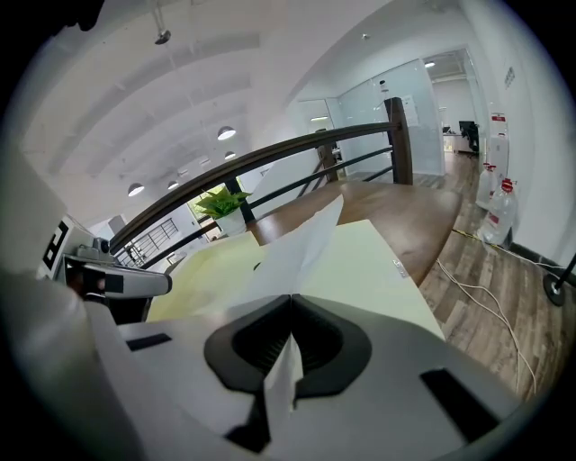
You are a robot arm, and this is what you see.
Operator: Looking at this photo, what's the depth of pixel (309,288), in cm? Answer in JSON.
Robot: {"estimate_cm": 20.6}
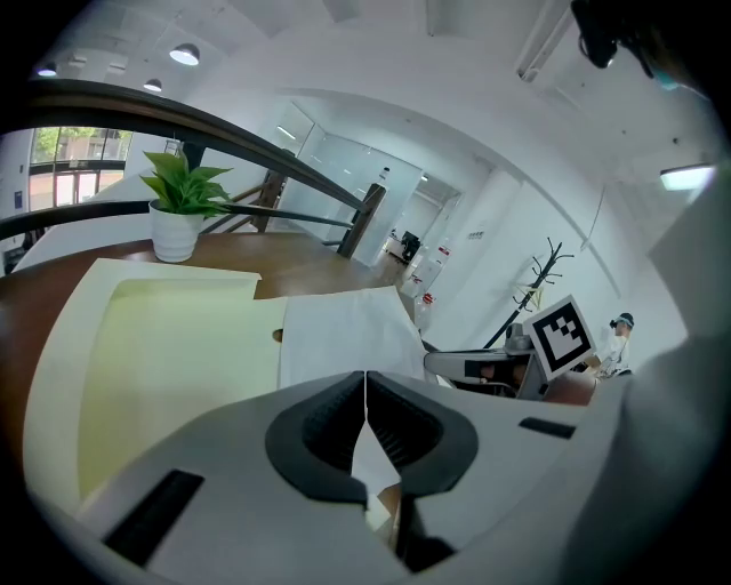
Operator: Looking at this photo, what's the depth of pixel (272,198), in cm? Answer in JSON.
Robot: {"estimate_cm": 207.3}
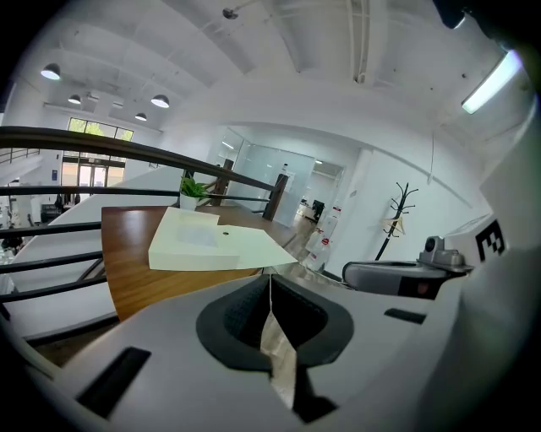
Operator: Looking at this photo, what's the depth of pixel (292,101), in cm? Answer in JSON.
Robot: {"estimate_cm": 189.6}
